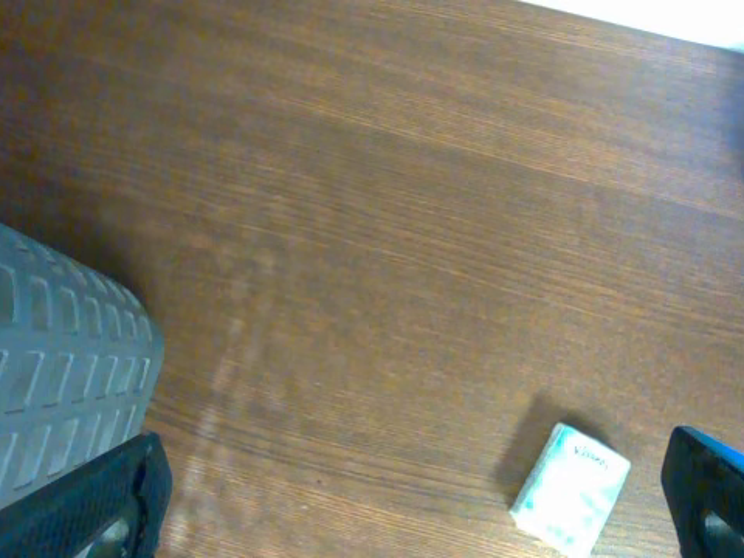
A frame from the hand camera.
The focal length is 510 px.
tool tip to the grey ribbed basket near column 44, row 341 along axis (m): 0.12
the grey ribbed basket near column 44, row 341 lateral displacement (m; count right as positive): -0.17
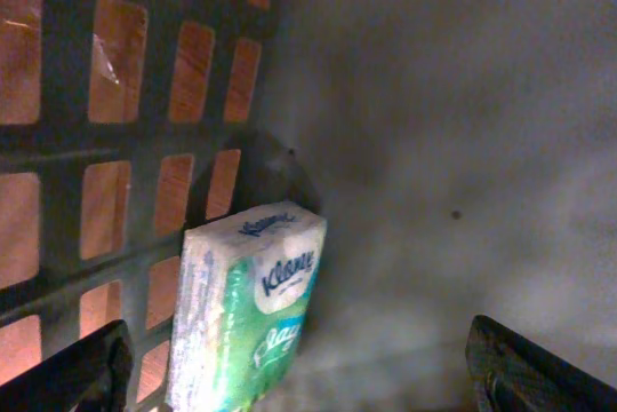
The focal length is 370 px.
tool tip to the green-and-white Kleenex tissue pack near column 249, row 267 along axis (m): 0.02
